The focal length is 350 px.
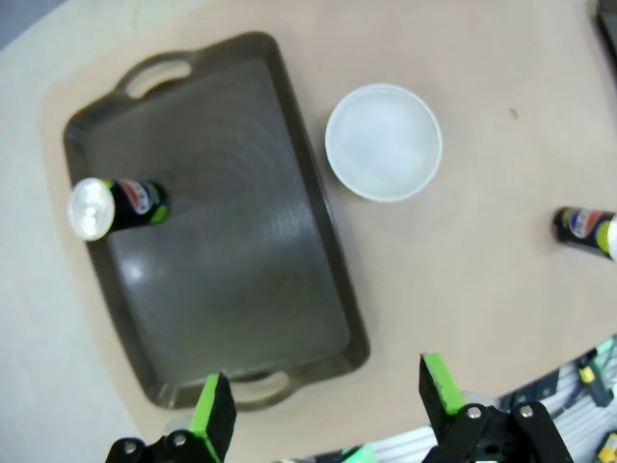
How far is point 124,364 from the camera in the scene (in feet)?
1.307

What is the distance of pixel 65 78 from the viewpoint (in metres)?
0.343

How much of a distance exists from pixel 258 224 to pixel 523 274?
342 millimetres

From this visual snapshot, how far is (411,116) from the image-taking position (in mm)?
343

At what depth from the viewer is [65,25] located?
332mm

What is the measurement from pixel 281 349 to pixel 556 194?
414 millimetres

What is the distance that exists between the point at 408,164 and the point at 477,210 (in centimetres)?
11.5

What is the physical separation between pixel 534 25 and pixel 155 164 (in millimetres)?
532

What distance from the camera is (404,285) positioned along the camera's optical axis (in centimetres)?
39.7

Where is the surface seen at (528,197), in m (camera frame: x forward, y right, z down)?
(0.381, 0.292, -0.054)

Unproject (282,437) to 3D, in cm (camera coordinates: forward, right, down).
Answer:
(41.9, -2.4, 26.7)

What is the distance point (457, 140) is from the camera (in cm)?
37.5

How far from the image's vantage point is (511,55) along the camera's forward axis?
35.3 cm

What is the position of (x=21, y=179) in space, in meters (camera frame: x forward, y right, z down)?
(0.359, -0.375, -0.080)

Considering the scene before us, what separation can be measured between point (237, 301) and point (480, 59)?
0.421 metres

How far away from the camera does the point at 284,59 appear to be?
1.163 ft

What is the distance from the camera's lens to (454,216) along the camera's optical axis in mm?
389

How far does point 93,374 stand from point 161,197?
0.271 meters
